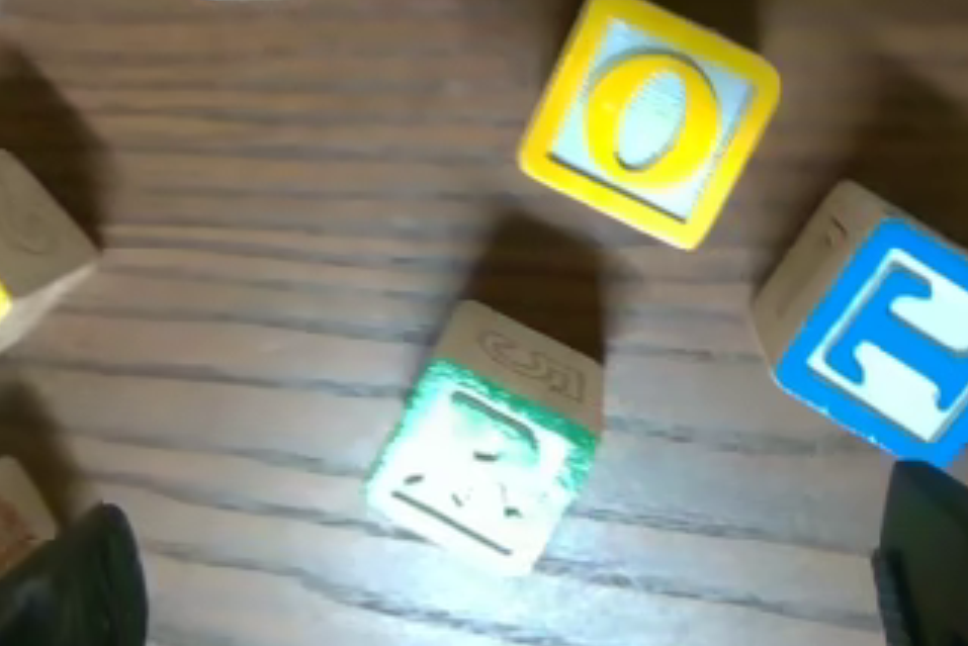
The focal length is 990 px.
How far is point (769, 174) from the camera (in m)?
0.17
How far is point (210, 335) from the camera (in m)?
0.19
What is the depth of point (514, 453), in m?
0.15
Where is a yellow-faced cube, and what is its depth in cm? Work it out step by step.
Pixel: (656, 107)
Edges: (555, 73), (744, 163)
Span in pixels = sqrt((744 - 555)^2 + (163 - 73)^2) = 209 px
True span ≈ 3.0 cm
Depth = focal length * true span / span in pixels = 990 * 3.0 / 209 = 14.2 cm
